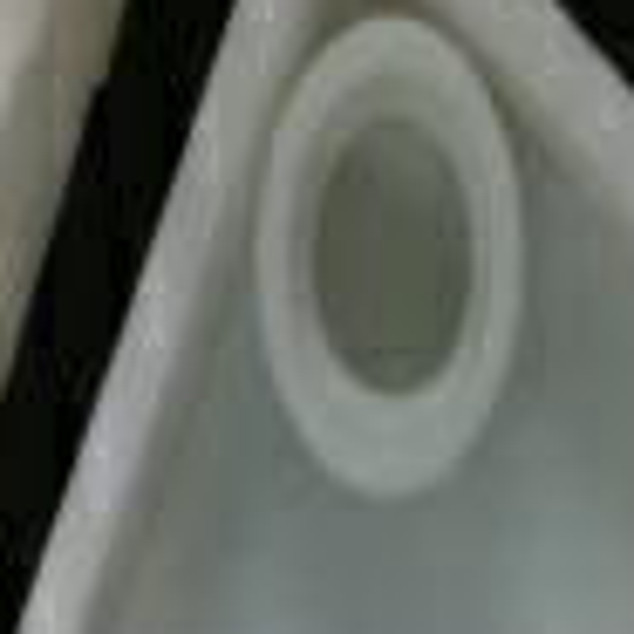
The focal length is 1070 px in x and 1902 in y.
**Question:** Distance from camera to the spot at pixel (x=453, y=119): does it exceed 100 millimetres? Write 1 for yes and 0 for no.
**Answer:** 1

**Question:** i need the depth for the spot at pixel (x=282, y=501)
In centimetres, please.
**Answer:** 16.3 centimetres

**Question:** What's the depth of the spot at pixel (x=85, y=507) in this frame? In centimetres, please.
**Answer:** 14.1 centimetres

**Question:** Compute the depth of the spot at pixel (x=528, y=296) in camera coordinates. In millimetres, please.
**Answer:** 159 millimetres

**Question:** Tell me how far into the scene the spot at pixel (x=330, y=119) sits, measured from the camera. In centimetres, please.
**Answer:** 13.9 centimetres

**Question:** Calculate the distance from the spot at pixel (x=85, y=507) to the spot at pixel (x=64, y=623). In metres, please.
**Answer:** 0.009 metres

